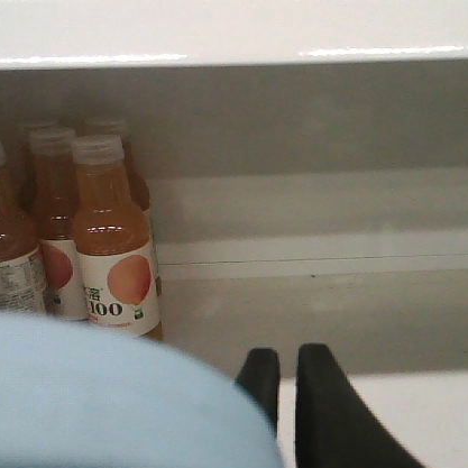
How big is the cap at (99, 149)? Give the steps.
True size ≈ 3.9 cm
Edge pixels: (72, 149), (122, 149)
Size in the image = 122 − 72 = 50 px
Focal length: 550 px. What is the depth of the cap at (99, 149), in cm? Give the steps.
Distance from the camera = focal length × true size ÷ size in the image = 550 × 3.9 ÷ 50 = 42.9 cm
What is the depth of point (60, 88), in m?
0.55
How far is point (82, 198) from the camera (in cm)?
45.3
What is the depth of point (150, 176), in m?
0.62
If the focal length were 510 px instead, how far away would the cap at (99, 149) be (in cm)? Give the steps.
Distance from the camera = focal length × true size ÷ size in the image = 510 × 3.9 ÷ 50 = 39.8 cm
